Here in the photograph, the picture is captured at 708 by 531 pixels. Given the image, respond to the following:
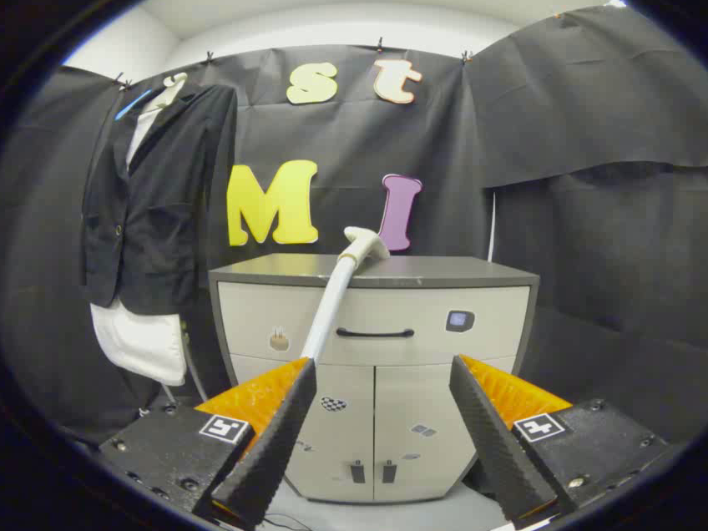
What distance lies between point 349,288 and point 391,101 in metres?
0.881

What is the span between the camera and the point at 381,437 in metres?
0.416

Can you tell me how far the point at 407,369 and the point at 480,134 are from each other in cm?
94.2

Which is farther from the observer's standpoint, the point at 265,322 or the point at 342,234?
the point at 342,234

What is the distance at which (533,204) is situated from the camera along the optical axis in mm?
665

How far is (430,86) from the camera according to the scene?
823mm

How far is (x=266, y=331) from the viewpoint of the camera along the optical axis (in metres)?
0.400

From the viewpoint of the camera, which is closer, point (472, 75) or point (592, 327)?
point (592, 327)

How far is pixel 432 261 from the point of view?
54.9 centimetres

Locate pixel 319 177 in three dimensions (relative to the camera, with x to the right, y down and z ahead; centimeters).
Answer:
(-12.5, -34.2, 87.1)

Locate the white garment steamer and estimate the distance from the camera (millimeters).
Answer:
(339, 290), 349 millimeters

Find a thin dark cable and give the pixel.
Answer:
(295,528)

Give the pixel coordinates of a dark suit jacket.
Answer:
(158,202)

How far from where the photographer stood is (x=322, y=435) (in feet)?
1.405

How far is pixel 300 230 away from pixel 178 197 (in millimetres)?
480

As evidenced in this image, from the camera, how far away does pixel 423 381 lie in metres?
0.390

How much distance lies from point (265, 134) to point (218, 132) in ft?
1.295

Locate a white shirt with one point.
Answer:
(139,341)

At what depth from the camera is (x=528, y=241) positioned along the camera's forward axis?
27.92 inches

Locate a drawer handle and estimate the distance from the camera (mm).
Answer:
(375, 334), 377 mm

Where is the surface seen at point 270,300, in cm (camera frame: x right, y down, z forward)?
(-12.6, 6.0, 39.0)

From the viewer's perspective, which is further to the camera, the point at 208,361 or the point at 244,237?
the point at 244,237
